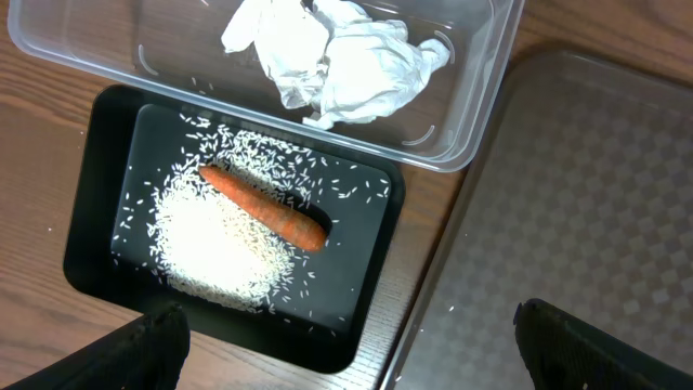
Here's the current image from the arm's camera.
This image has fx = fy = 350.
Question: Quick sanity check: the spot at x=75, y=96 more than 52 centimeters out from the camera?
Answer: nope

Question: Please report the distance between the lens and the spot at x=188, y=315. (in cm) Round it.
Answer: ~32 centimeters

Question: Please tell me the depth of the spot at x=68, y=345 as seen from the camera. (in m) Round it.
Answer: ~0.37 meters

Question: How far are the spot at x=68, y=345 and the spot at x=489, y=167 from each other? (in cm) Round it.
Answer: ~46 centimeters

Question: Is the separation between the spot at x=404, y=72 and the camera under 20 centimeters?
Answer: nope

